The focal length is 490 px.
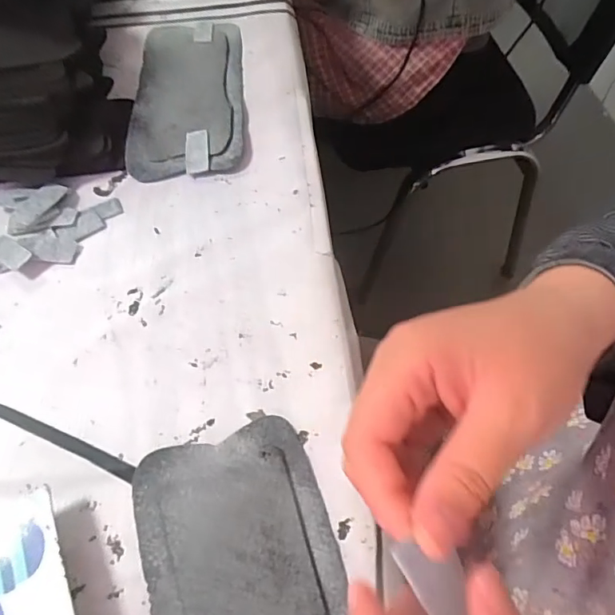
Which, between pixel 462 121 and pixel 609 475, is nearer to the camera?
pixel 609 475

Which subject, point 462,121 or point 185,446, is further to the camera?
point 462,121

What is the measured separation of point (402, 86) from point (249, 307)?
2.030 feet

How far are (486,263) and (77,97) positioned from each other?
1077 millimetres

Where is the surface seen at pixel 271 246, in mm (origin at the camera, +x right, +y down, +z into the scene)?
(-27, -46, 371)

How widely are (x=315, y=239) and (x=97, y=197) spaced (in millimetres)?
185

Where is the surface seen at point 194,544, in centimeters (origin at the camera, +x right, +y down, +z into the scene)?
(-6.0, 12.5, 26.0)

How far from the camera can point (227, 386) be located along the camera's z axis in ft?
1.020

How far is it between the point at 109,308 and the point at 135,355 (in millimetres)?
46

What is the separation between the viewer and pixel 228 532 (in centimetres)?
26.3

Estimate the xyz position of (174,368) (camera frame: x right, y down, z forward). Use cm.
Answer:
(-8.6, 4.0, 31.8)

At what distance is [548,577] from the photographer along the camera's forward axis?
0.280 meters

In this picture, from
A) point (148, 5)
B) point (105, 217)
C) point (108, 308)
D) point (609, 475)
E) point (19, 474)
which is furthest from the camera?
point (148, 5)

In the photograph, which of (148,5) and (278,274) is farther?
(148,5)

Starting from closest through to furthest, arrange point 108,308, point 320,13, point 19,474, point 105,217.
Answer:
point 19,474 → point 108,308 → point 105,217 → point 320,13

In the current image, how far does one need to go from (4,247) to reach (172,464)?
221mm

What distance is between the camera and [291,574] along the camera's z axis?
9.84 inches

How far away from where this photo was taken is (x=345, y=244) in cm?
101.8

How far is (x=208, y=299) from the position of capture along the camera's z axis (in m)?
0.346

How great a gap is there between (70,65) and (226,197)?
175mm

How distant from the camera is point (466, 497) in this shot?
164 mm

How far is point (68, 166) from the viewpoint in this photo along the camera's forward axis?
1.332 ft

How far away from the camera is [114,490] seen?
27.9cm
